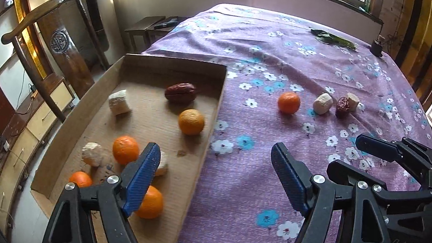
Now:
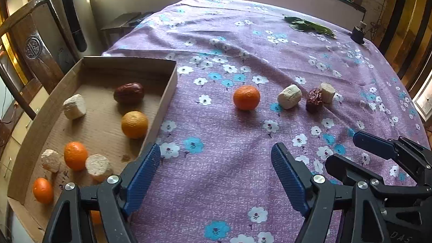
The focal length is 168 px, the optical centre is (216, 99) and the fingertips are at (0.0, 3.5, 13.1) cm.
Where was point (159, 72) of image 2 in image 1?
[209, 74]
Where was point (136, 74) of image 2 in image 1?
[182, 75]
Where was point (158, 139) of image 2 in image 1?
[211, 137]
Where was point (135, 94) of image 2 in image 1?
[189, 93]
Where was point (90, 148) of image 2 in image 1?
[140, 144]
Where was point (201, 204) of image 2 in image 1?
[254, 194]
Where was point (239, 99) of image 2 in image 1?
[283, 103]
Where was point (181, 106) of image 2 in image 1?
[231, 108]
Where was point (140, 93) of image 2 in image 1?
[194, 93]
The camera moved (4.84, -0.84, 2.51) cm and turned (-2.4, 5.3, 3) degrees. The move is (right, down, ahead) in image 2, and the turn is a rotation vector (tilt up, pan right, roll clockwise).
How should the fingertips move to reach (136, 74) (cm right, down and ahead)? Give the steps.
Same point in image 1: (182, 75)
Lens distortion: too large to triangulate
Estimated depth ≈ 25.4 cm
Right of the camera ≈ -13.3 cm
Down from the camera ≈ -4.1 cm
Offset = (right, down, depth) - fingertips = (-13.3, -4.1, 25.4) - (0.0, 3.5, 13.1) = (-13.3, -7.6, 12.3) cm
Between the fingers? no
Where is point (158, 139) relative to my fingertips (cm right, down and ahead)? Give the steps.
Same point in image 1: (211, 137)
Lens distortion: too large to triangulate
Estimated depth ≈ 19.7 cm
Right of the camera ≈ -7.3 cm
Down from the camera ≈ 5.1 cm
Offset = (right, down, depth) - fingertips = (-7.3, 5.1, 19.7) - (0.0, 3.5, 13.1) = (-7.3, 1.6, 6.6) cm
Between the fingers? no
